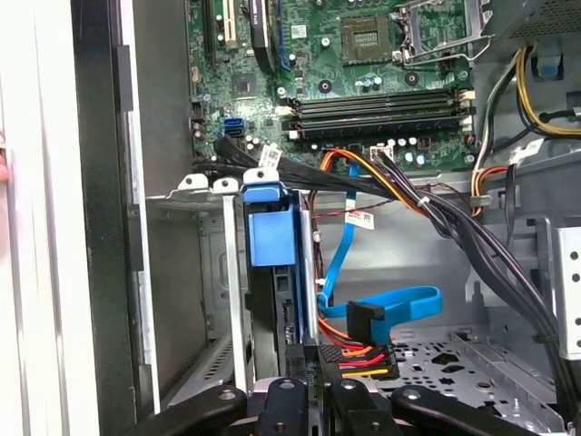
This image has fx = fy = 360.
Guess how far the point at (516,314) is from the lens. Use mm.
Depth: 271 mm.

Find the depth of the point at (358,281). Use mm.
333 mm, roughly.

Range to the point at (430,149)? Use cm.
The depth is 31 cm.

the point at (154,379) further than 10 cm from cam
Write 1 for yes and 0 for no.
1

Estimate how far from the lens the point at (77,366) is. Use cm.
35 cm.

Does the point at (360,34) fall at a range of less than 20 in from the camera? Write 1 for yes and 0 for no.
1

